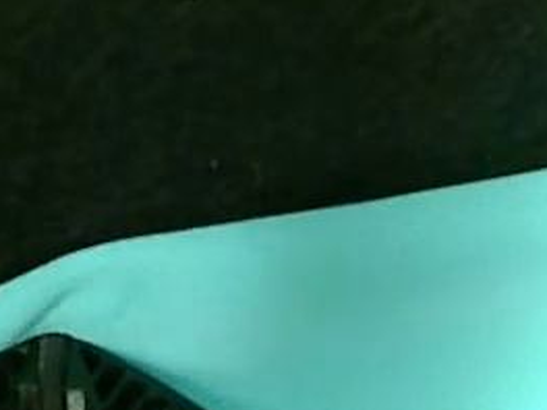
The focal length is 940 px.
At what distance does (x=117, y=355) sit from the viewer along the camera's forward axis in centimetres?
12.1

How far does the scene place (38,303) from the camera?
0.118 meters

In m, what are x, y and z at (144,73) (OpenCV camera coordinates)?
(-0.015, -0.015, 0.108)

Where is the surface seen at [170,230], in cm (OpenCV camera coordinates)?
(-1.3, 0.3, 11.8)

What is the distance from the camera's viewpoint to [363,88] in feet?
0.368

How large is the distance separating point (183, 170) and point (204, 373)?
0.027m

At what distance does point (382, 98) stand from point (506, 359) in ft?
0.118

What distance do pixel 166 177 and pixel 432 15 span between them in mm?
35

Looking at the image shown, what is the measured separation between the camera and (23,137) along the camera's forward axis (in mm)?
110

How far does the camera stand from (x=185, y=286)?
4.69 inches

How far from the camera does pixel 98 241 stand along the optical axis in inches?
4.61

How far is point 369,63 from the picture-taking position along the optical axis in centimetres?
11.1

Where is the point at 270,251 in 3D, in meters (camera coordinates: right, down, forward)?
(0.000, 0.006, 0.118)

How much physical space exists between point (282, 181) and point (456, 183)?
0.021 m

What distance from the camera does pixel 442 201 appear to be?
116mm

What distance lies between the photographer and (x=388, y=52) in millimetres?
111
